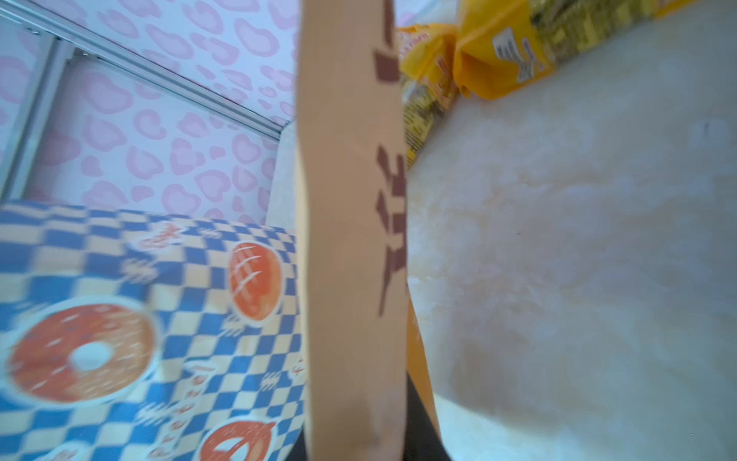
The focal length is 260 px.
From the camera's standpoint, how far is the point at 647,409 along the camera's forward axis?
13.1 centimetres

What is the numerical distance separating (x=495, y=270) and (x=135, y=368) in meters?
0.224

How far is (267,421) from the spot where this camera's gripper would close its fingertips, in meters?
0.118

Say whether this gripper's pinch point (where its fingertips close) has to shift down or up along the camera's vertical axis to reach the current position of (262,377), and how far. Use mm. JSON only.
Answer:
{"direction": "down", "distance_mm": 34}

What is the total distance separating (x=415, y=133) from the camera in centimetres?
25.3

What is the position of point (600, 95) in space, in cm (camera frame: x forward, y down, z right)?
(16.9, -8.4, 15.4)

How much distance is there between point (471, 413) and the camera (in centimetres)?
19.4

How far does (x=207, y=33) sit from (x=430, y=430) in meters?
0.603

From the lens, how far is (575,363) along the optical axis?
15.5cm

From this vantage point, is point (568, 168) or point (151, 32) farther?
point (151, 32)

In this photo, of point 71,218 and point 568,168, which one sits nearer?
point 71,218

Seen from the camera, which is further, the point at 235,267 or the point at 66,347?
the point at 235,267

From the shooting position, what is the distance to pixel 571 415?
0.499 ft

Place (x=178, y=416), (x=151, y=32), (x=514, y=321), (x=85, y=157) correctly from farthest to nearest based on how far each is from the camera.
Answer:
(x=85, y=157), (x=151, y=32), (x=514, y=321), (x=178, y=416)

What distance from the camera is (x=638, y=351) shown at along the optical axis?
13.7 cm

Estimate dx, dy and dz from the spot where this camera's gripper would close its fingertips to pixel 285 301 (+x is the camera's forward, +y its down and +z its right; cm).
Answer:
(7.4, -0.8, -5.2)

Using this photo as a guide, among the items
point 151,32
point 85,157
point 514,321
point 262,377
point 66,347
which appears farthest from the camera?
point 85,157

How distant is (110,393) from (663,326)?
27.0 cm

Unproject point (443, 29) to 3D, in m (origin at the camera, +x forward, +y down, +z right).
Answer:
(0.234, -0.172, 0.070)

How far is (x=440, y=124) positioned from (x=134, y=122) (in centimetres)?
62.8

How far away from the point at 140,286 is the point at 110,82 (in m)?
0.642

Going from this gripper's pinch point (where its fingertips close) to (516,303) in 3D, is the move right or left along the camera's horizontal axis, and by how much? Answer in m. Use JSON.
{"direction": "right", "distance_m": 0.109}

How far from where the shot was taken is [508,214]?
7.88 inches

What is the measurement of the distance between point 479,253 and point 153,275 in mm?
213

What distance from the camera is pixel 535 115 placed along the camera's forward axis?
198 millimetres

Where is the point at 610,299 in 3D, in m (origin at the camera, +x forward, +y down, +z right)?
(0.149, 0.036, 0.142)

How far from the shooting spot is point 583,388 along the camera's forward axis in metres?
0.150
